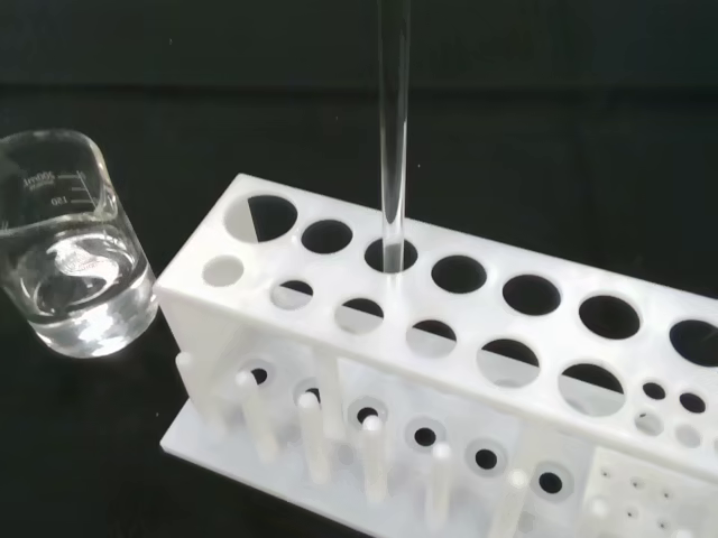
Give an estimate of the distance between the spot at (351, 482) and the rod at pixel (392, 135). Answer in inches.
6.5 inches.
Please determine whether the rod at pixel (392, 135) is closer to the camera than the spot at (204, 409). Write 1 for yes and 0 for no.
1
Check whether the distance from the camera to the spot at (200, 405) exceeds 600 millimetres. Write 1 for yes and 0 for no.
0
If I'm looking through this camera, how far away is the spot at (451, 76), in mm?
491 millimetres.
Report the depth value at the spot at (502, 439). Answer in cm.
31.0 centimetres.
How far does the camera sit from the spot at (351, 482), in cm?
30.0 centimetres.
